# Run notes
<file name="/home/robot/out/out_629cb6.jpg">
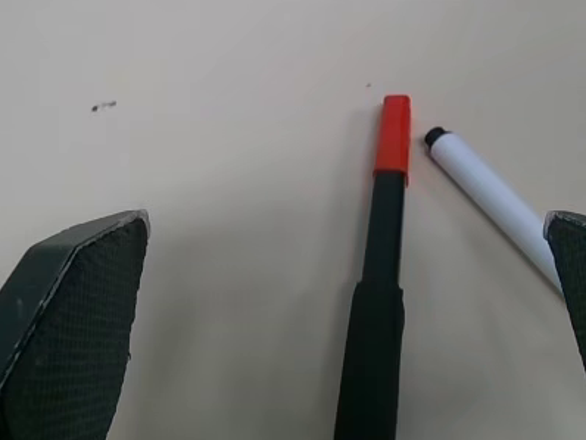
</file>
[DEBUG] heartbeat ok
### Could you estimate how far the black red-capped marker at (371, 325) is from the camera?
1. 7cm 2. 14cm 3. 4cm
2. 14cm

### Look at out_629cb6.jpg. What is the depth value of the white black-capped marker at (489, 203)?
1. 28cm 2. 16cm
2. 16cm

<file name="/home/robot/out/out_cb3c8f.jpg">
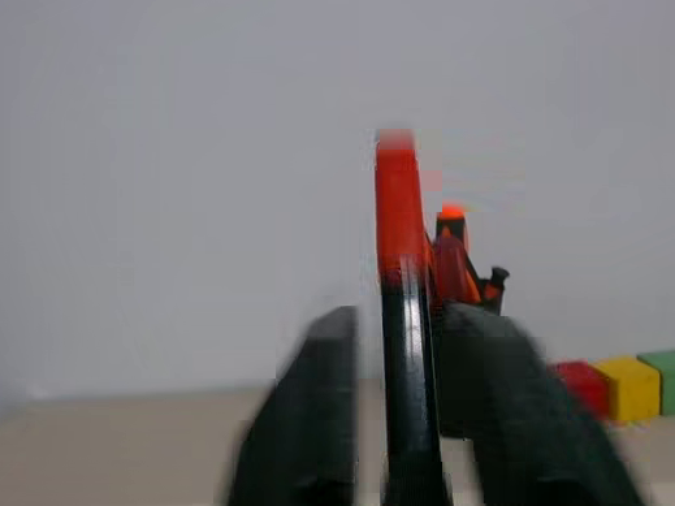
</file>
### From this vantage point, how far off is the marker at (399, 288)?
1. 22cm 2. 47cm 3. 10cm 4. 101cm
3. 10cm

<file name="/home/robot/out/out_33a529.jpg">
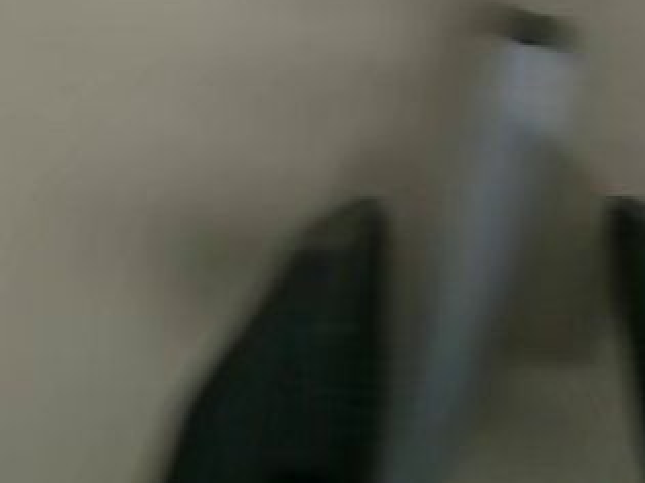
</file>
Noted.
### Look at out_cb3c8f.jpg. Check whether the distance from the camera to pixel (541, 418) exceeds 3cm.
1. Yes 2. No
1. Yes

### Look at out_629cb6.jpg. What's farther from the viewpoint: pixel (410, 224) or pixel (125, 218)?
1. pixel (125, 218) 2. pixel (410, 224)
2. pixel (410, 224)

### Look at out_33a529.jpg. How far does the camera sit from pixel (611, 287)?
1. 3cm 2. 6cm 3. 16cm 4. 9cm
4. 9cm

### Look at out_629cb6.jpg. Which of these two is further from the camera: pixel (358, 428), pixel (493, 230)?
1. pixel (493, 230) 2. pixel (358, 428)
1. pixel (493, 230)

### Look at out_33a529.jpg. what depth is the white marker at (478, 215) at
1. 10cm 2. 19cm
1. 10cm

